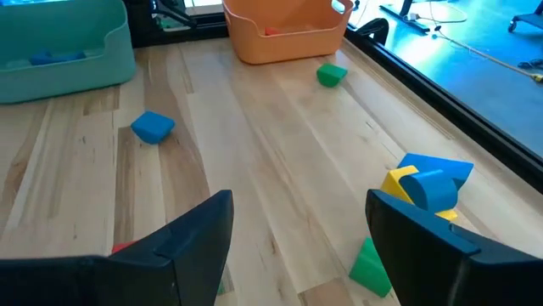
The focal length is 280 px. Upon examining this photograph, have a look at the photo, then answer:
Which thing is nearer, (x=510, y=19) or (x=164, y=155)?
(x=164, y=155)

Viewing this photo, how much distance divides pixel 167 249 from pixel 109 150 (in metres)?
0.294

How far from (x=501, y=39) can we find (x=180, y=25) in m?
3.199

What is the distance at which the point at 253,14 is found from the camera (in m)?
0.504

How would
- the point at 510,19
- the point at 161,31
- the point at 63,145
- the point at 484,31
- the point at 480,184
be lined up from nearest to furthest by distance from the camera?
the point at 480,184
the point at 63,145
the point at 161,31
the point at 484,31
the point at 510,19

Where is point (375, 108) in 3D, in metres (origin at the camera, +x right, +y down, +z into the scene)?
(0.134, -0.061, 0.377)

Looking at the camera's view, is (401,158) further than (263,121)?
No

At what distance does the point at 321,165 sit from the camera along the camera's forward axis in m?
0.302

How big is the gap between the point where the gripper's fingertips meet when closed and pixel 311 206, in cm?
15.9

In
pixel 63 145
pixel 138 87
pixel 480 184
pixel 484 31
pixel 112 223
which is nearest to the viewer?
pixel 112 223

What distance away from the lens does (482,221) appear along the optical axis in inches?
10.12

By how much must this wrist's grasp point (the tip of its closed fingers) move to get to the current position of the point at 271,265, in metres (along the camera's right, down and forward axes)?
(-0.015, 0.072, 0.114)

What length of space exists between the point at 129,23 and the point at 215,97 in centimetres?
22.1

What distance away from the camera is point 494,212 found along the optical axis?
26.5cm

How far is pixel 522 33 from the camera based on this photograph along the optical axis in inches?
105.56

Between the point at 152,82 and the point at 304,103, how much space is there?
0.226m

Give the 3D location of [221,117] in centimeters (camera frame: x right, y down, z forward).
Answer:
(-7.1, -4.6, 35.4)

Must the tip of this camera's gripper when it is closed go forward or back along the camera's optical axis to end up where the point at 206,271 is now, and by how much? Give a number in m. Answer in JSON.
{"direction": "back", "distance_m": 0.031}

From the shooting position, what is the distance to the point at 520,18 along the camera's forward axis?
8.855 ft

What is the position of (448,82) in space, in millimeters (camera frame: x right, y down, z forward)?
(1267, -522, 2031)

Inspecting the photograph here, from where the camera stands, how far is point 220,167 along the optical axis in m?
0.295

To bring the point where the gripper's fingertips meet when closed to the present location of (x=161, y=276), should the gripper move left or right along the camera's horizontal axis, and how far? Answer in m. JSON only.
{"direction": "left", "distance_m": 0.033}

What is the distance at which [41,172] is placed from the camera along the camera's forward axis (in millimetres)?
282

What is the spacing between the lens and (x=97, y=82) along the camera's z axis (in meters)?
0.378

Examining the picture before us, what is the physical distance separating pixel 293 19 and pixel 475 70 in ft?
7.479

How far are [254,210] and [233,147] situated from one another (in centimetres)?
8.8

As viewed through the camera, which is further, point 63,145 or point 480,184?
point 63,145
